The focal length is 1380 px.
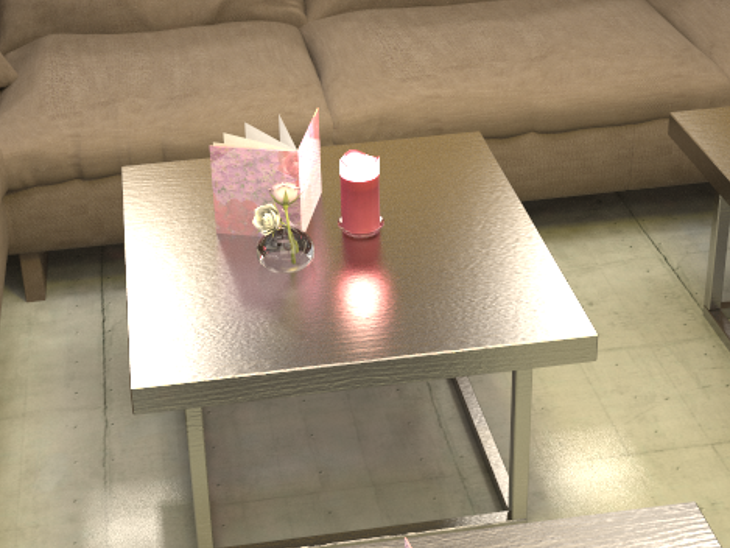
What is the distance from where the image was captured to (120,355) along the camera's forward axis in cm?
266

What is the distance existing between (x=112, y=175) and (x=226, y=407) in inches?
20.1

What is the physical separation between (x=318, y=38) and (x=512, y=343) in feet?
4.05

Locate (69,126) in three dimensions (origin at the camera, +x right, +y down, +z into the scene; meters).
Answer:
(-0.57, -0.28, 2.64)

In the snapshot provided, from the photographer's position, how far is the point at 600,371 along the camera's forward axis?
2.60 metres

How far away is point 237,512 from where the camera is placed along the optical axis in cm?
229

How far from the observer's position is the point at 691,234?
9.86 ft

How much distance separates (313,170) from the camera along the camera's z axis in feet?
7.41

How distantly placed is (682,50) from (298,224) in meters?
1.09

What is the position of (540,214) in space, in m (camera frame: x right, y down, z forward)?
(0.39, -0.14, 3.09)

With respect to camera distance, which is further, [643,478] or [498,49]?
[498,49]

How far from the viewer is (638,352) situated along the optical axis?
265 centimetres

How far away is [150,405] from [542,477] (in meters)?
0.75

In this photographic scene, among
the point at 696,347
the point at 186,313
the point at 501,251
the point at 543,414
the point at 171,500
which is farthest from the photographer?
the point at 696,347

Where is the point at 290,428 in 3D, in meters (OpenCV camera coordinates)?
(-0.13, 0.27, 2.47)

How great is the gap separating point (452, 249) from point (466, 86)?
0.66 meters

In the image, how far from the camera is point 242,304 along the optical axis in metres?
2.06

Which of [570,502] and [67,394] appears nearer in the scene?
[570,502]

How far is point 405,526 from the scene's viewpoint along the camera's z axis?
2.22m

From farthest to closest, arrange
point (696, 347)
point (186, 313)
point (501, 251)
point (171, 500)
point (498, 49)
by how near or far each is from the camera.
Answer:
point (498, 49) → point (696, 347) → point (171, 500) → point (501, 251) → point (186, 313)

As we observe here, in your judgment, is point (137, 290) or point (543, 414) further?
point (543, 414)

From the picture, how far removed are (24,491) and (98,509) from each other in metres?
0.14

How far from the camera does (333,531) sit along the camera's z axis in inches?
88.7
